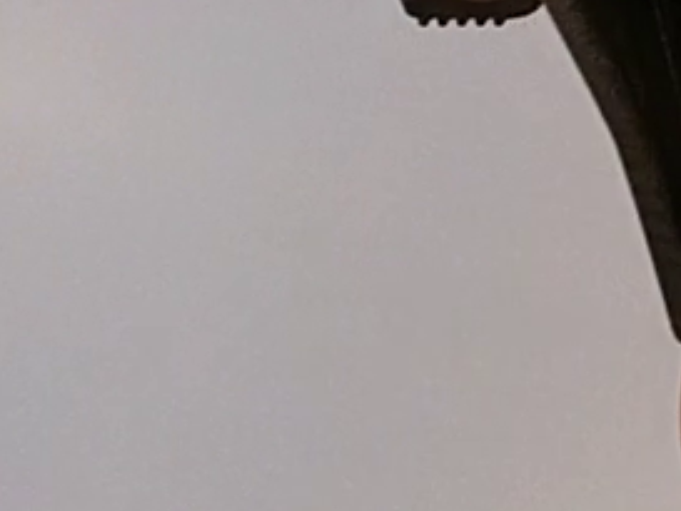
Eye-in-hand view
Pixel (547, 43) sits 21.0 inches from the camera.
From where the picture was taken, pixel (460, 63) is about 21.5 inches away.
The 3D distance between pixel (537, 280) and pixel (460, 63) comes to 6.0 inches.
From where the picture was taken, pixel (537, 280) is about 21.1 inches away.
Pixel (385, 260) is at a depth of 22.0 inches.
